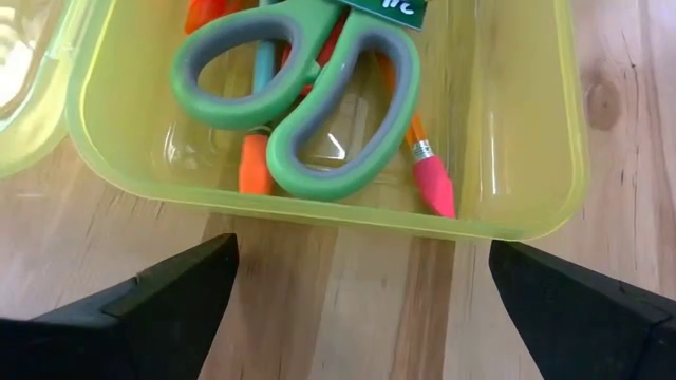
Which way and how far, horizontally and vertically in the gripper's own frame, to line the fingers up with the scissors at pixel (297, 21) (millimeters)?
left: 26 mm, up: 71 mm
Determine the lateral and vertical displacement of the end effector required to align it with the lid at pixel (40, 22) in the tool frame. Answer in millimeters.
left: 120 mm, up: 72 mm
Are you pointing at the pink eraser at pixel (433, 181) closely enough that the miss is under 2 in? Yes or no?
yes
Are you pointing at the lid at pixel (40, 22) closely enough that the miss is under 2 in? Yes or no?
no
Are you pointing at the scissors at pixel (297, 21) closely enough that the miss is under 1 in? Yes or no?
no
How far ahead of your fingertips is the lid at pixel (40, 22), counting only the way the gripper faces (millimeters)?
41 mm
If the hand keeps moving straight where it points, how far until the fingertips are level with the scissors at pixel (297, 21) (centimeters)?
3.9 cm
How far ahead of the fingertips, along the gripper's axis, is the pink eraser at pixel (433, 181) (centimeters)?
2.5 cm
